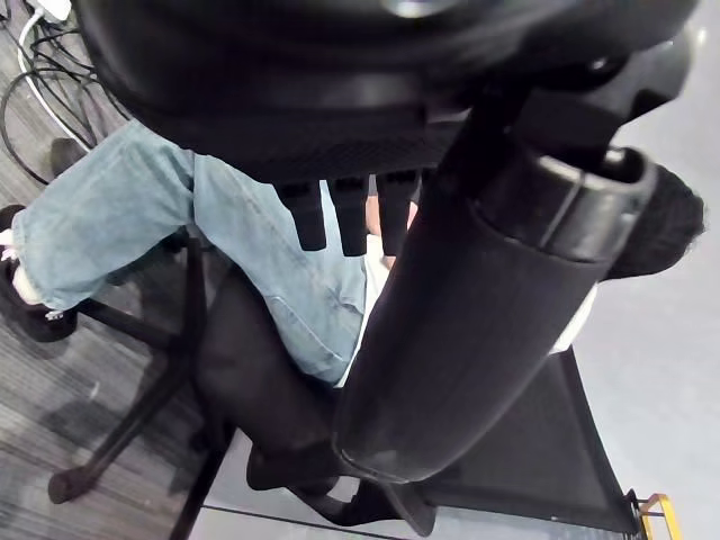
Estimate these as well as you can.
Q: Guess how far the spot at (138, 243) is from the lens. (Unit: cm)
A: 47.7 centimetres
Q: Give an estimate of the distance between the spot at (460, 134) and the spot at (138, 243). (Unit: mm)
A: 547 millimetres
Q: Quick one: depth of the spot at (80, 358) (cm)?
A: 71.4 centimetres
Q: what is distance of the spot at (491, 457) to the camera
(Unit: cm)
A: 67.7 centimetres
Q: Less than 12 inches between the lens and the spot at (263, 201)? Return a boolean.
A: False
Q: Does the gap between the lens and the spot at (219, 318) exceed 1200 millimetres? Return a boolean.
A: False
